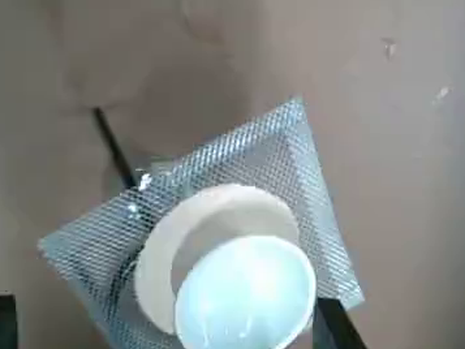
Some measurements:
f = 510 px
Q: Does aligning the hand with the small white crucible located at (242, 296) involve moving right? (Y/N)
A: Y
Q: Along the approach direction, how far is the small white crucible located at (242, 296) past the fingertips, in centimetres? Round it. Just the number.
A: 6
